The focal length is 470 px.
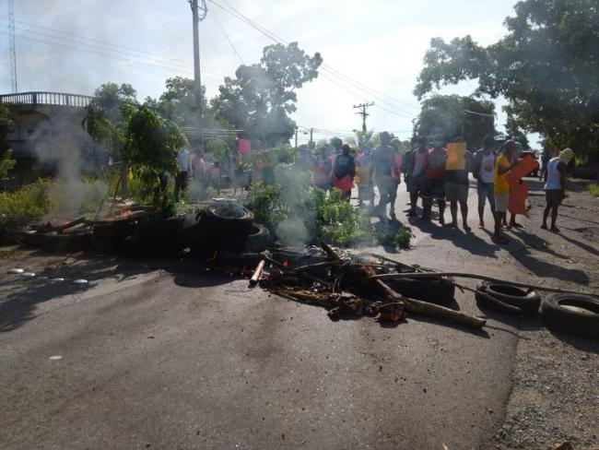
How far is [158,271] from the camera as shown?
694cm

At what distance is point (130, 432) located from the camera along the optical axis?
2873mm

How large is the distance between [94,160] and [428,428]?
1225 cm

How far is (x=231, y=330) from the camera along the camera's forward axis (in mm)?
4578

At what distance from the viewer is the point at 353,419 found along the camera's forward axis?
306cm

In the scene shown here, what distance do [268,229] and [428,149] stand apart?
5071 mm

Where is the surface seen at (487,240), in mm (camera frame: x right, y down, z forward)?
(3673, 298, 9117)

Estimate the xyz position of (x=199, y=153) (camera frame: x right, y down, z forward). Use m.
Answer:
(-3.43, -2.45, 15.95)

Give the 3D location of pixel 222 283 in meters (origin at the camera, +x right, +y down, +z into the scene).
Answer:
(-1.04, 0.79, 6.27)

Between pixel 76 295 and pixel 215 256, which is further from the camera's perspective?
pixel 215 256

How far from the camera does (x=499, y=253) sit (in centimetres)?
807

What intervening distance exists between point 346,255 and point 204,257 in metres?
2.34

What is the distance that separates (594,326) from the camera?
4.42 meters

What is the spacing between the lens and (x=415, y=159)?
11344mm

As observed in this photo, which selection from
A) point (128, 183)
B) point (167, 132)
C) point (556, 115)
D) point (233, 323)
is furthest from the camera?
point (556, 115)

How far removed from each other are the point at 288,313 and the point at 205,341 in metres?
1.07

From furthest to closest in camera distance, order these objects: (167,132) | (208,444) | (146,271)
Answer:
(167,132)
(146,271)
(208,444)

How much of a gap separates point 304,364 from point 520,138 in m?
46.9

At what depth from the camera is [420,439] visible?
287 cm

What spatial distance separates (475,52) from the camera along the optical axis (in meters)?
29.5

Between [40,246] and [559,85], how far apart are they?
63.7 feet

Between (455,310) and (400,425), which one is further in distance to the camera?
(455,310)
